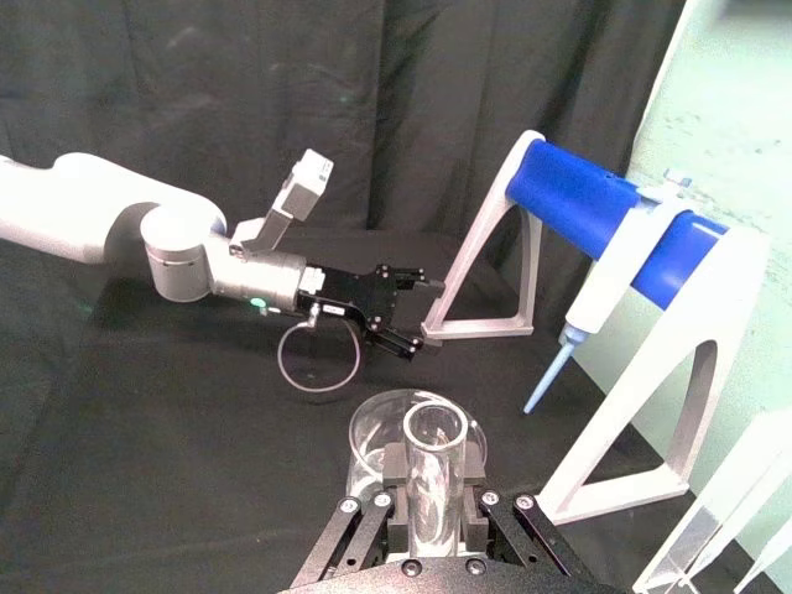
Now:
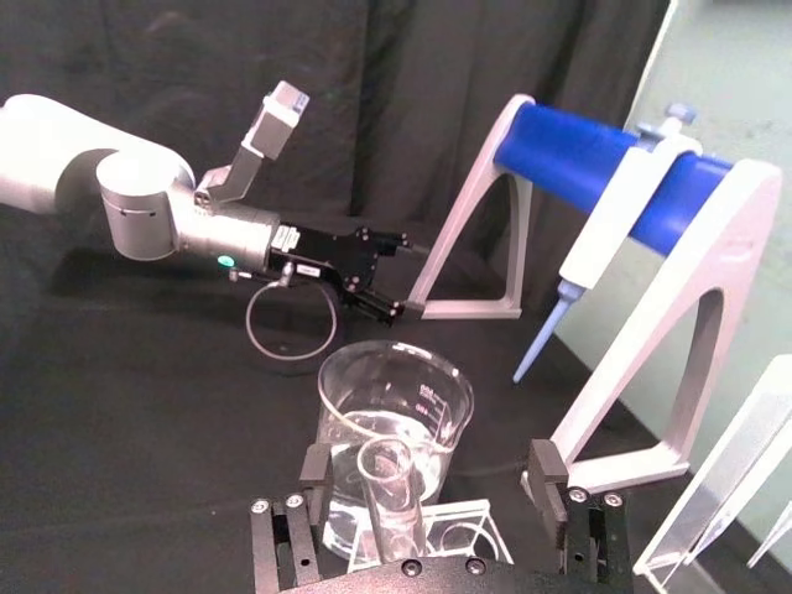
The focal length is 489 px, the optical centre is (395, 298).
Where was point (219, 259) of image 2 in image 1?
[252, 301]
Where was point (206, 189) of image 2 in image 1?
[240, 243]
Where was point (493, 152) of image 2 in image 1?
[504, 186]
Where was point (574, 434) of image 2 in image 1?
[583, 461]
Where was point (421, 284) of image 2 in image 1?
[438, 306]
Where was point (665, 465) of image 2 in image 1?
[667, 487]
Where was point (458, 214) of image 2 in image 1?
[473, 241]
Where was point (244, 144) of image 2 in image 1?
[275, 207]
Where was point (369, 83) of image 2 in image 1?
[384, 103]
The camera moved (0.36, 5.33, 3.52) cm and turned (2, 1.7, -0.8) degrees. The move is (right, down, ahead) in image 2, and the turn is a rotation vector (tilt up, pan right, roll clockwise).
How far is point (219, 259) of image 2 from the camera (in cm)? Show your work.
Match in image 1: (252, 301)
Lens distortion: small
Corrected for the turn = (252, 301) rotated by (-2, -1.7, 0.8) degrees = (236, 316)
Disparity in y = 316 − 259 = 57 px
Pixels from centre = 316 − 298 = 18 px
Depth = (focal length × move down − pixels from centre × move ahead) ÷ disparity = (489 × 5.33 − 18 × 3.52) ÷ 57 = (2606.37 − 63.36) ÷ 57 = 2543.01 ÷ 57 = 44.6 cm
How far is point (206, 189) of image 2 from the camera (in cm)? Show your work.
Match in image 1: (240, 243)
Lens distortion: small
Corrected for the turn = (240, 243) rotated by (-2, -1.7, 0.8) degrees = (225, 257)
Disparity in y = 257 − 189 = 68 px
Pixels from centre = 257 − 298 = -41 px
Depth = (focal length × move down − pixels from centre × move ahead) ÷ disparity = (489 × 5.33 − (-41) × 3.52) ÷ 68 = (2606.37 − (-144.32)) ÷ 68 = 2750.69 ÷ 68 = 40.5 cm
